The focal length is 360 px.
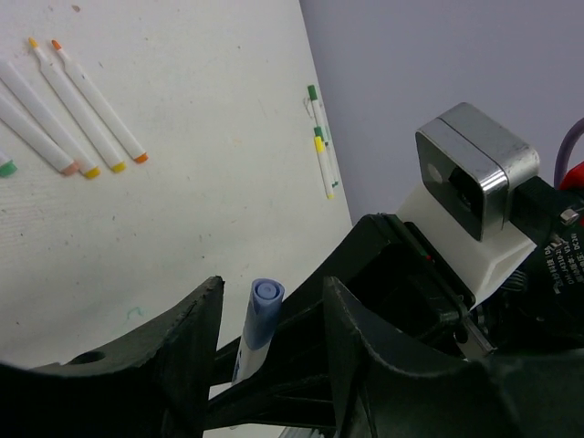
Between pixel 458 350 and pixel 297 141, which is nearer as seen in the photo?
pixel 458 350

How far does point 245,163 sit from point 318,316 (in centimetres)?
34.3

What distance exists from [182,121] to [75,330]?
0.759 ft

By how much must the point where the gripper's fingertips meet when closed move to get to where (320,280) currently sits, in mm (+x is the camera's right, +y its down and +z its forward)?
(19, 4, 24)

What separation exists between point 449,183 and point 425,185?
0.026 meters

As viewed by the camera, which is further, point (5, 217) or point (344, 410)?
point (5, 217)

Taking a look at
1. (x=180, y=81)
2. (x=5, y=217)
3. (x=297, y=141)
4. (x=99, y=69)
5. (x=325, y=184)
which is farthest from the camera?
(x=325, y=184)

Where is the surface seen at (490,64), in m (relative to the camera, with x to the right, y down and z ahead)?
(0.360, -0.294, 0.657)

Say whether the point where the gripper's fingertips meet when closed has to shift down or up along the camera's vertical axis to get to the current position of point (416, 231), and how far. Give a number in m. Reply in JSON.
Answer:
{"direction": "up", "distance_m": 0.020}

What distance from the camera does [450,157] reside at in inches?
5.05

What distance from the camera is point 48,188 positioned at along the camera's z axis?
0.256 meters

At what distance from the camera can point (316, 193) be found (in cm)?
65.6

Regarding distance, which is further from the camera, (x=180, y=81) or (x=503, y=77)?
(x=503, y=77)

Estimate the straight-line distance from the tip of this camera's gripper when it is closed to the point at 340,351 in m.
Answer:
0.053

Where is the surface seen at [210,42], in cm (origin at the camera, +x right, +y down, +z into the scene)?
(-11.3, -23.1, 45.5)

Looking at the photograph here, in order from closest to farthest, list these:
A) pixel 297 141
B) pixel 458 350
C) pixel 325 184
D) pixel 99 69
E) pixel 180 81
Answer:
pixel 458 350
pixel 99 69
pixel 180 81
pixel 297 141
pixel 325 184

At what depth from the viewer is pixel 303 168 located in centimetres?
62.8

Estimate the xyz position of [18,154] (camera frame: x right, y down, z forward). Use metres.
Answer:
(-0.193, -0.046, 0.243)

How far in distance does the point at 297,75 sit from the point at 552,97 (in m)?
0.461

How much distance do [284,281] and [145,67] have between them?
31.8cm

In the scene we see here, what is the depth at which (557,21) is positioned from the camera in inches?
23.75

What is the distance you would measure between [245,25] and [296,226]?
0.318 meters

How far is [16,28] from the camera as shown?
256mm

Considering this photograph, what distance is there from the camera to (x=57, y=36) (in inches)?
11.03

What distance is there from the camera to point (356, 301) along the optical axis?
0.371ft

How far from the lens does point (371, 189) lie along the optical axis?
803 millimetres

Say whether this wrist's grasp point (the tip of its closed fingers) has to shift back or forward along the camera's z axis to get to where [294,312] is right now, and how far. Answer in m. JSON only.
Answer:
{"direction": "forward", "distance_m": 0.020}
